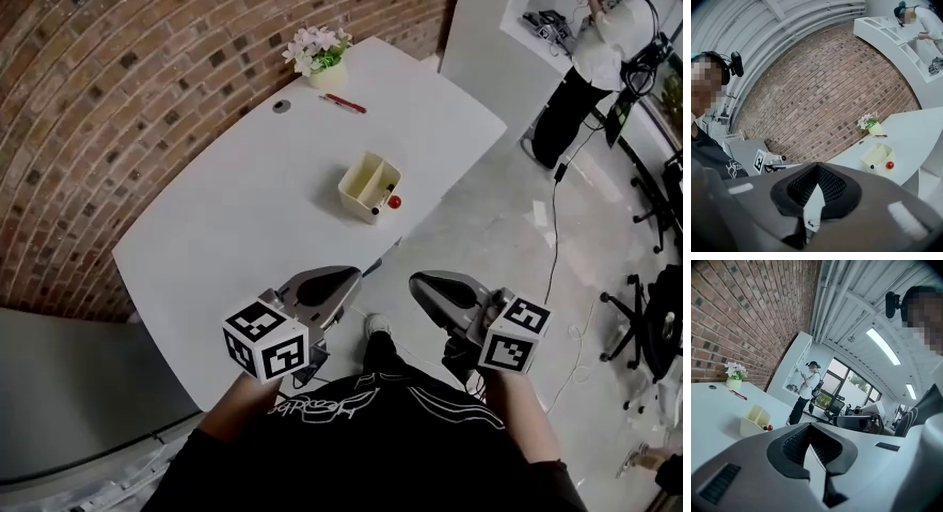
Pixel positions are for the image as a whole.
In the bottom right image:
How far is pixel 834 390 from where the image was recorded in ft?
9.88

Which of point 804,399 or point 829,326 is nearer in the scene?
point 804,399

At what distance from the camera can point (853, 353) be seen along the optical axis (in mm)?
2540

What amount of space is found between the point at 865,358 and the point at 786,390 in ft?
9.18

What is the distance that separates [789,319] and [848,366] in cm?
278.4

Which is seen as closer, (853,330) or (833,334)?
(853,330)

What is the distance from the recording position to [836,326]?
1752 mm

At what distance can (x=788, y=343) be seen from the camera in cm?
115.5

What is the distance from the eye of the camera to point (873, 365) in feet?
7.95

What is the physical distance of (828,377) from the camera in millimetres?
2914

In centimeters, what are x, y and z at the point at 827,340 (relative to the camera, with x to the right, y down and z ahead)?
(41.6, -163.6, 242.1)

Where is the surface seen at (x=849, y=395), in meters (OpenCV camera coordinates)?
(1.416, 0.413, 3.077)

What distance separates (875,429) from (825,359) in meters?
2.65

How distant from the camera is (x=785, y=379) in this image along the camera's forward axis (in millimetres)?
1198

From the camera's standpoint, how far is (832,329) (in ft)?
6.31

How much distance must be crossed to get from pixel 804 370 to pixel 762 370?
5.379ft

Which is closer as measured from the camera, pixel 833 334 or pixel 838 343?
pixel 833 334
